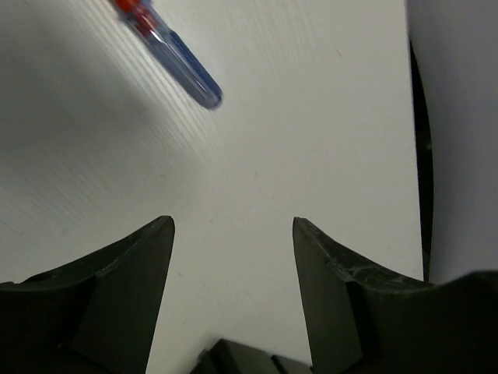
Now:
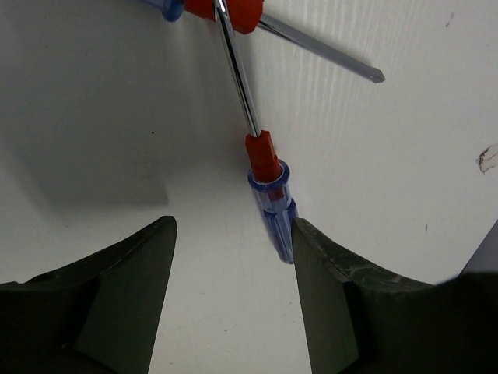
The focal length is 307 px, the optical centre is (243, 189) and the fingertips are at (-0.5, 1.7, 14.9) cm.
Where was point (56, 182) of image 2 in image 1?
out of view
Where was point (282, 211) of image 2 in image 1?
[167, 43]
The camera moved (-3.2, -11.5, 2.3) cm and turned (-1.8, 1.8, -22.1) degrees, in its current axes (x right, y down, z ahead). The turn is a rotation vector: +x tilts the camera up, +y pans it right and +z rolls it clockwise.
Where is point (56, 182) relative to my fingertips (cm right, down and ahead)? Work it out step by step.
Same point in image 1: out of view, so can't triangulate
Depth: about 13.7 cm
Right of the camera: about -8.5 cm
Down from the camera: about -0.3 cm
Offset = (right, down, depth) - fingertips = (-8.5, -0.3, 13.7) - (-0.5, 1.7, 14.9) = (-8.0, -2.0, -1.2) cm
Is that point where the fingertips would close? no
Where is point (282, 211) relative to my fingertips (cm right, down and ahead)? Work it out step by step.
Same point in image 1: (167, 43)
Lens distortion: small
With the camera's turn undone = (167, 43) rotated by (1.8, -1.8, 22.1) degrees = (220, 10)
Parallax in y = 10 - 211 = -201 px
Pixels from centre = 10 - 189 = -179 px
Depth = (focal length * move down - pixels from centre * move ahead) / parallax = (307 * (-11.5) - (-179) * 2.3) / (-201) = (-3530.5 - (-411.7)) / (-201) = -3118.8 / (-201) = 15.5 cm
Right of the camera = (x - centre x) * depth / focal length = (282 - 243) * 15.5 / 307 = 2.0 cm
Down from the camera = (y - centre y) * depth / focal length = (211 - 189) * 15.5 / 307 = 1.1 cm
Offset = (right, down, depth) - fingertips = (2.0, 1.1, 15.5) - (-0.5, 1.7, 14.9) = (2.5, -0.6, 0.6) cm
Is that point where the fingertips would close? maybe
